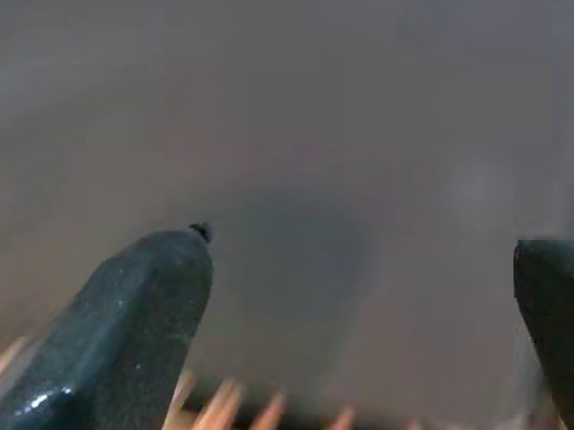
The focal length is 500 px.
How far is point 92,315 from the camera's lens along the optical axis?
0.065m

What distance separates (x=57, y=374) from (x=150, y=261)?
0.072ft

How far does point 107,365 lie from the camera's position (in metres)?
0.061

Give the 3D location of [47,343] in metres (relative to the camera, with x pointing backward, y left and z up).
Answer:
(-0.062, 0.029, -0.015)

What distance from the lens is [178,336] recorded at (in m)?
0.083

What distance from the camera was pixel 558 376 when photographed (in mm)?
80

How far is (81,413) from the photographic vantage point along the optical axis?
58 mm

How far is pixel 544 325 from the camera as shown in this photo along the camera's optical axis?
85mm

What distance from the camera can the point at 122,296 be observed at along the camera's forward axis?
0.069 meters

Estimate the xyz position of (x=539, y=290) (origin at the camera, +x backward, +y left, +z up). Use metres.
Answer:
(-0.086, -0.046, -0.014)

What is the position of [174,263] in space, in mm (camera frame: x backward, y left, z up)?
(-81, 18, -8)

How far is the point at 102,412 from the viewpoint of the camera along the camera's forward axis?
0.200 feet

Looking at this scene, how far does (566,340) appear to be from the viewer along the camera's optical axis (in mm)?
78
